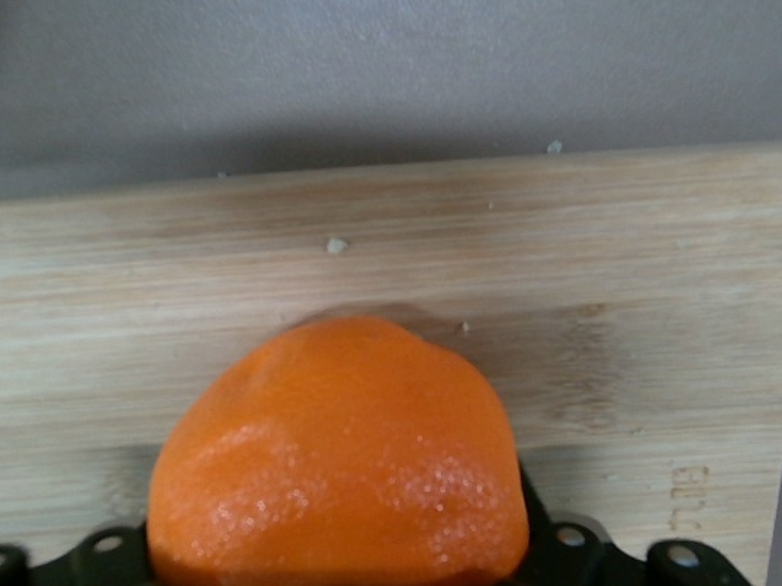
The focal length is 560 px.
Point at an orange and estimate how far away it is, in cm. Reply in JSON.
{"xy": [343, 466], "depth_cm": 9.5}
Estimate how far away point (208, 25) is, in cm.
13.0
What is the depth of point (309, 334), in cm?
12.1
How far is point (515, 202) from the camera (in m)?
0.130
